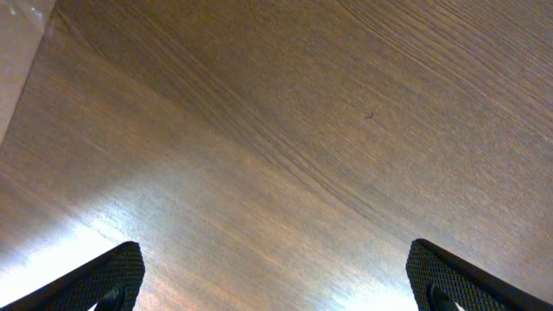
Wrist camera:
Operator: quick check: pixel (278, 280) or pixel (432, 112) closer to cam?
Robot: pixel (432, 112)
Operator: what depth is pixel (499, 22) at
(Unit: meters)
Robot: 0.271 m
Operator: Along the viewing direction, how far away is pixel (538, 104)? (Unit: meters)
Robot: 0.279 m
Operator: Can you estimate how far pixel (278, 280) is from pixel (499, 22)? (Unit: meters)
Robot: 0.363 m
Operator: From this vantage point, how far off is pixel (398, 103)? (Unit: meters)
Robot: 0.294 m
Operator: What distance is pixel (293, 93) from the camera at? (Unit: meters)
Robot: 0.305 m
Operator: how far is it pixel (164, 133) to pixel (398, 103)
(Unit: meters)
Robot: 0.264 m
